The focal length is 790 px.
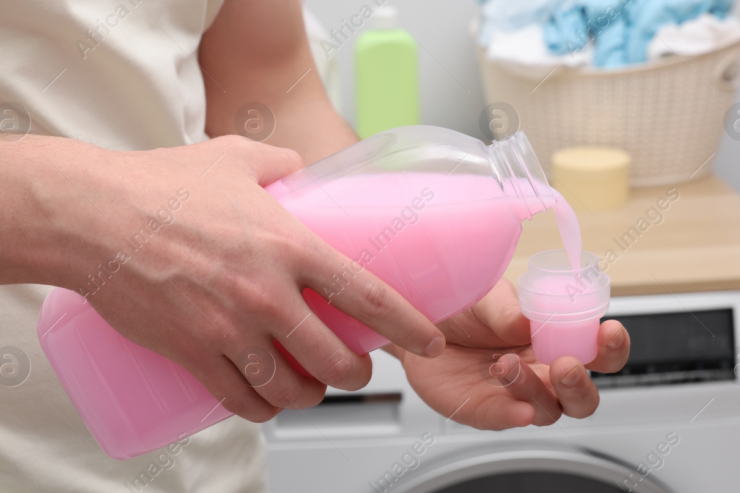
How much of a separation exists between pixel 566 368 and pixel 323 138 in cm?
34

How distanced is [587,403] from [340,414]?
2.16 feet

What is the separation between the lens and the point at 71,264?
411 mm

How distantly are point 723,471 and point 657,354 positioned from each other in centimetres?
22

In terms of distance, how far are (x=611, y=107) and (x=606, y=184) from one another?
129 mm

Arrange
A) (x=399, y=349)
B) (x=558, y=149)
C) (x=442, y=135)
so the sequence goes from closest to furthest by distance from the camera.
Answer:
(x=442, y=135), (x=399, y=349), (x=558, y=149)

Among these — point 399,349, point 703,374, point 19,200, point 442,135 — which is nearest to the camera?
point 19,200

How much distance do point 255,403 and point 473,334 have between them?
0.24 m

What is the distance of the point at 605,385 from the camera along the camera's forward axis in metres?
1.14

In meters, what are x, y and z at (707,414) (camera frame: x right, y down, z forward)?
(0.50, 0.25, 1.16)

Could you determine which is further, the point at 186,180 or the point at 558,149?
the point at 558,149

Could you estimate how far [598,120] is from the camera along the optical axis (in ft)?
4.40

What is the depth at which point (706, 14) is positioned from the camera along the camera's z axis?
51.1 inches

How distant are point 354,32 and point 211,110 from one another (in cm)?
86

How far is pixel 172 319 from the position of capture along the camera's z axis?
0.42 meters

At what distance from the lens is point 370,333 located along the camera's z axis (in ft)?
1.68

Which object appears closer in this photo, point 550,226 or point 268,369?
point 268,369

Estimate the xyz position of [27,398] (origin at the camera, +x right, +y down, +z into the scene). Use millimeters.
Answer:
(-258, 115, 601)

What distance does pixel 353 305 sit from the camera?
0.44m

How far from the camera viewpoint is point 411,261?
502 millimetres

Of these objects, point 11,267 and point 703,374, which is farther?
point 703,374

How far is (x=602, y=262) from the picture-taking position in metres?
1.16

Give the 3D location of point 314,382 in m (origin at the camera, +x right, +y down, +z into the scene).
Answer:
(-0.03, 0.08, 0.49)
